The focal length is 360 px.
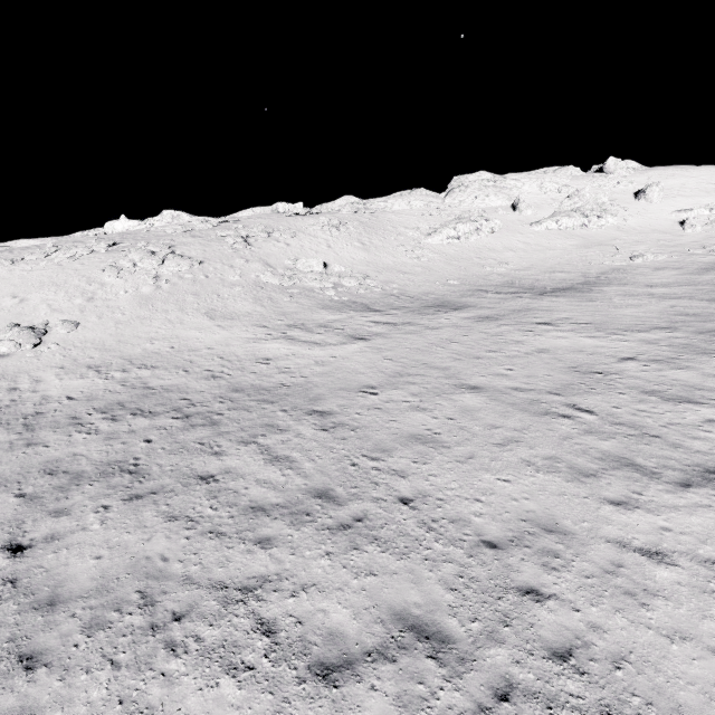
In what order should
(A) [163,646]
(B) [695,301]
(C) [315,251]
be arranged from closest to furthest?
(A) [163,646] → (B) [695,301] → (C) [315,251]

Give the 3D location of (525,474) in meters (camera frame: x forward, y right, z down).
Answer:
(10.38, 4.88, 3.39)

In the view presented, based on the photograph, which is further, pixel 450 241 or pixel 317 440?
pixel 450 241

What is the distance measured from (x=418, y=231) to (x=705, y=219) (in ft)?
120

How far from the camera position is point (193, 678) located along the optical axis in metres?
5.89

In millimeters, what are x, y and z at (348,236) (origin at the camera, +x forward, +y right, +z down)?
(43688, -1160, -14813)

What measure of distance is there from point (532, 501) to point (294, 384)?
10215 millimetres

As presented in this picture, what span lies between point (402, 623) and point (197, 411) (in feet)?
35.5

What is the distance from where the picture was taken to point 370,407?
45.6 ft

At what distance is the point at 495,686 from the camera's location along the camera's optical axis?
5.84 meters

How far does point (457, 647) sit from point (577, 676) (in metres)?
1.94

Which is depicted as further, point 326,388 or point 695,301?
point 695,301

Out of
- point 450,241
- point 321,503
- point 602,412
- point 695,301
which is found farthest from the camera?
point 450,241

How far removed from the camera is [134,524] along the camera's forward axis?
29.3 feet

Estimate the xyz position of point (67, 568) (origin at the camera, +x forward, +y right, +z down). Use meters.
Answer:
(7.87, -6.38, 4.64)

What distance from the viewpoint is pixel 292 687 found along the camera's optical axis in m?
5.79

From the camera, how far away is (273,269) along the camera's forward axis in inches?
1283

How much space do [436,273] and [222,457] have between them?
3106cm

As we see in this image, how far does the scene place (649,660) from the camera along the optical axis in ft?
20.4

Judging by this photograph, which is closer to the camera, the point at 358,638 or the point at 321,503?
the point at 358,638

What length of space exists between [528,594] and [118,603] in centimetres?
818

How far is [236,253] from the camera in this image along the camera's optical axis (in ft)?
115

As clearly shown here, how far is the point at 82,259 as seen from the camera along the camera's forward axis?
3281cm
